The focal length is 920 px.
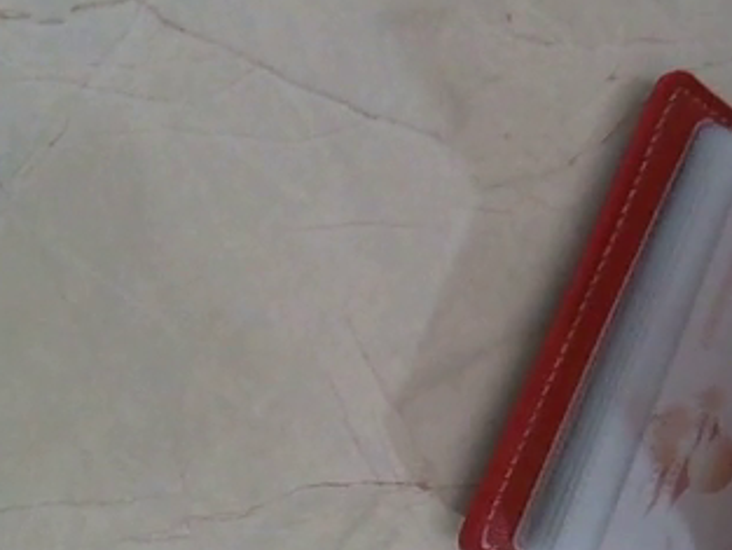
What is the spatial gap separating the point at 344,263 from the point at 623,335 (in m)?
0.057

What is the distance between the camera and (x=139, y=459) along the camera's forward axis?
16.3 centimetres

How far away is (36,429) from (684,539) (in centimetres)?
13.0

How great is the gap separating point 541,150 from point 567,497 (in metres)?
0.068

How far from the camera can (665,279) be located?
179 mm

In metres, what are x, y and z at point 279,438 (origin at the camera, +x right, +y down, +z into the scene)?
(-0.016, 0.031, 0.171)

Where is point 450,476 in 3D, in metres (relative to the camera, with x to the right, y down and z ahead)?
(0.017, 0.041, 0.183)

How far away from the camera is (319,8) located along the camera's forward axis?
16.7 cm

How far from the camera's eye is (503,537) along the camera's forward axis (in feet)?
0.605

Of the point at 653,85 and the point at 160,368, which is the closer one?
the point at 160,368

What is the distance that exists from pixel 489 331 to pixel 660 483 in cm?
4.8

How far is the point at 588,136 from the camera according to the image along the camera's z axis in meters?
0.186

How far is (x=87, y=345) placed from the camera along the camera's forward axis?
0.159m

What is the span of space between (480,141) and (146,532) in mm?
96

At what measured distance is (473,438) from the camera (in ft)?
0.602

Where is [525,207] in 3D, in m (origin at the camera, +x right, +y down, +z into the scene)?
(0.031, -0.013, 0.183)

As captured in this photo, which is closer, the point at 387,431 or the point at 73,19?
the point at 73,19

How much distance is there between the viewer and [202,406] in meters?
0.166

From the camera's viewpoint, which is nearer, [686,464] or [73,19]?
[73,19]

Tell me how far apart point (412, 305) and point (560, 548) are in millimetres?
56

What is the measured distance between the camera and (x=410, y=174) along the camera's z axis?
17.5 centimetres
